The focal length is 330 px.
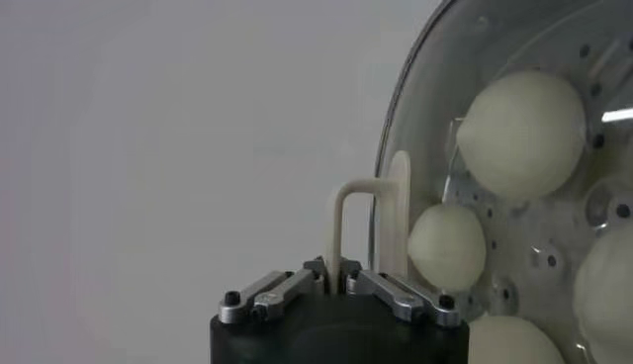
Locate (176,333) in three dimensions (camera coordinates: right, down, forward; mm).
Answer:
(-222, 236, 507)

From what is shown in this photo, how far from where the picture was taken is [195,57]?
0.47 metres

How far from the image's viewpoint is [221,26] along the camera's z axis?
18.60 inches

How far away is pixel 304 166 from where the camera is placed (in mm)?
505

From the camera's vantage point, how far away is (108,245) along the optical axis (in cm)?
49.0

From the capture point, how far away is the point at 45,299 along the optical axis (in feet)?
1.60

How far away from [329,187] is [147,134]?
28.2cm

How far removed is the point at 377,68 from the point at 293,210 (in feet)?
0.83

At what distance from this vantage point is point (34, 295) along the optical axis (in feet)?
1.59

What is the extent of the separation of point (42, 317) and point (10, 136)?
0.27 meters

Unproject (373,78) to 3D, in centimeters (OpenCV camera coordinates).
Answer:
(8.5, -16.0, 49.8)

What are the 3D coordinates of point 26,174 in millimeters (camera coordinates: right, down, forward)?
(-425, -13, 469)

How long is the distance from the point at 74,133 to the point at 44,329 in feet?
0.99

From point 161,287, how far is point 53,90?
1.071 feet

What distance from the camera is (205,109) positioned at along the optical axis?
0.48m

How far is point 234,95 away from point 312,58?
12.8 cm

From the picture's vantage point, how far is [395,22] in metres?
0.50

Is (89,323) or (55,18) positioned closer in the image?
(55,18)

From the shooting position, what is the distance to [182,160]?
485 mm
